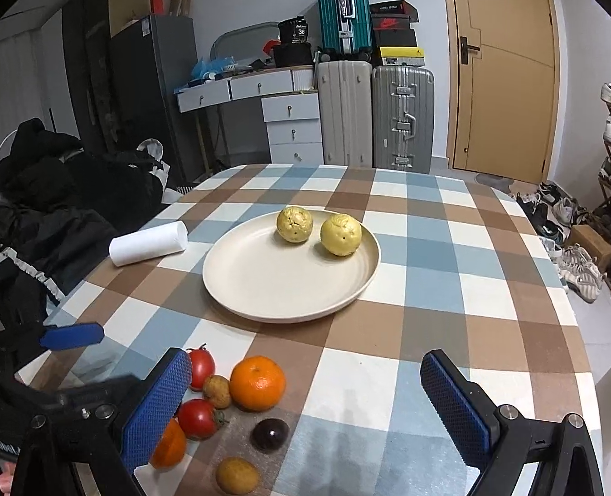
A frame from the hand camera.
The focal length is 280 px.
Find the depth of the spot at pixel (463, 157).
Approximately 76.1in
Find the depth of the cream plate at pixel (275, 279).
Approximately 12.5in
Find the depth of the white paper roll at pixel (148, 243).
Approximately 14.4in
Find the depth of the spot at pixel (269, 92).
Approximately 61.8in
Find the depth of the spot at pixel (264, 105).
Approximately 64.0in
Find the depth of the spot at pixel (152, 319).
Approximately 11.1in
